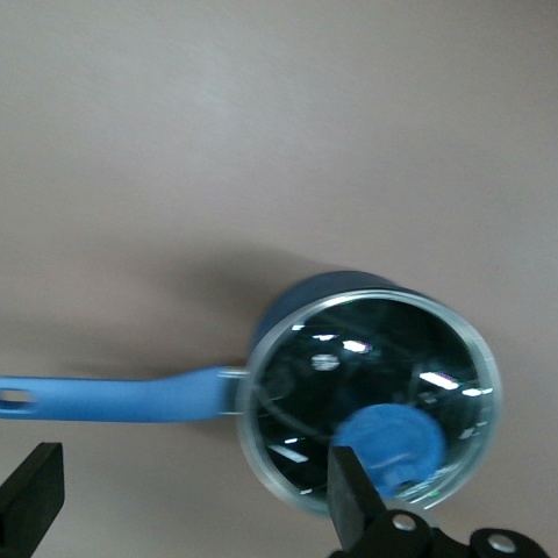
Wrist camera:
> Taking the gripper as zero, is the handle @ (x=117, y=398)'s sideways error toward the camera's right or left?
left
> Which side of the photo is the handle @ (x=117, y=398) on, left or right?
left
